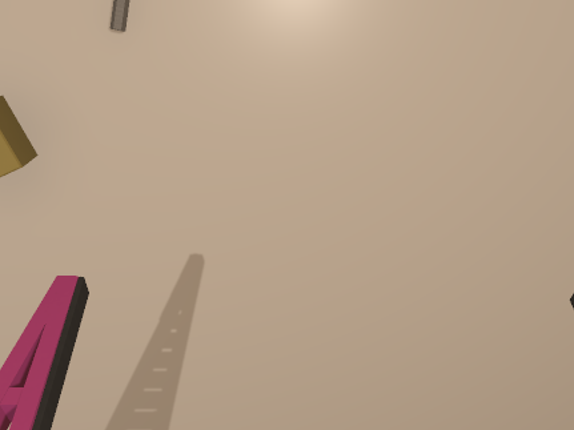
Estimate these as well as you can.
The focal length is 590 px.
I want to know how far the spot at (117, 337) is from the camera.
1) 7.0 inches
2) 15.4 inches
2) 15.4 inches
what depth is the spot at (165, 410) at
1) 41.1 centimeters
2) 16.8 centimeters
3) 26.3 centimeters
1) 41.1 centimeters
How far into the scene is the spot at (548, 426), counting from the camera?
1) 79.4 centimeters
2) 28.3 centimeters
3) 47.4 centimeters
3) 47.4 centimeters
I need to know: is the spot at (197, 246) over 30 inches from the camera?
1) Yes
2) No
2) No
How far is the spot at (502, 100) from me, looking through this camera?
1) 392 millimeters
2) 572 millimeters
1) 392 millimeters
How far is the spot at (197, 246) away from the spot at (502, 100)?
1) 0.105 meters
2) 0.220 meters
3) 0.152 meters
2) 0.220 meters
